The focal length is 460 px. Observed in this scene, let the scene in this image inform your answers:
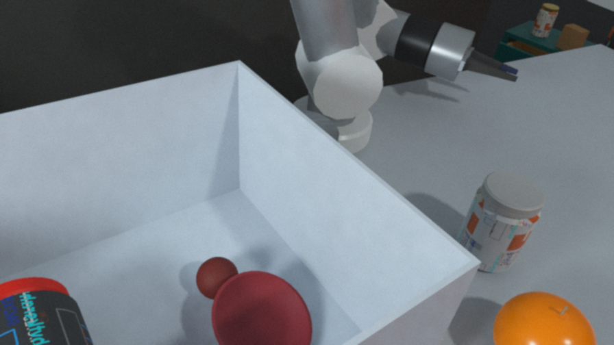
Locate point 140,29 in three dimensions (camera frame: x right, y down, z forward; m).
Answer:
(-0.321, -0.275, 0.883)

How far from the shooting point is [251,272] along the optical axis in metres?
0.420

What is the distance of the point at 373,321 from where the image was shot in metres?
0.400

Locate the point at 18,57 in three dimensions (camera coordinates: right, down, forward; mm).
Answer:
(-512, -205, 814)

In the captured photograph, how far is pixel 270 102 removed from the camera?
1.397 feet

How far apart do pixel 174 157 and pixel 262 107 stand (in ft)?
0.363

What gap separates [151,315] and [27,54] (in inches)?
25.02

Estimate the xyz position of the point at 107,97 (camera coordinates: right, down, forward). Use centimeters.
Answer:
(-17.1, -6.5, 39.5)

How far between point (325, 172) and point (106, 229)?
0.248 meters

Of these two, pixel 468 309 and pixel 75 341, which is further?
pixel 468 309

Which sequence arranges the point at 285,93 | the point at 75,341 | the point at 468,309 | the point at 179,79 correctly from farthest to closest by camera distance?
the point at 285,93, the point at 468,309, the point at 179,79, the point at 75,341

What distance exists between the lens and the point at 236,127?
50.2 cm

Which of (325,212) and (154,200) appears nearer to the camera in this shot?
(325,212)

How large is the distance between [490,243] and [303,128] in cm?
23.0

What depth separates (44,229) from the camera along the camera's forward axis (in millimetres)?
432

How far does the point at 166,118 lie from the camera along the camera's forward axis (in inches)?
17.41

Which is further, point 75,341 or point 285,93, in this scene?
point 285,93

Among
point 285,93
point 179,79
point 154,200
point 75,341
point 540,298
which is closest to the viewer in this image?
point 75,341

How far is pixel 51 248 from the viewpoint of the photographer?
0.448m

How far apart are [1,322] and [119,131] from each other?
0.591 ft

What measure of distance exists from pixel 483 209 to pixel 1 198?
17.33 inches

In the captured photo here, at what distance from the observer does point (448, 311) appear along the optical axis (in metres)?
0.301

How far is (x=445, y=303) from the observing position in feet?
0.935
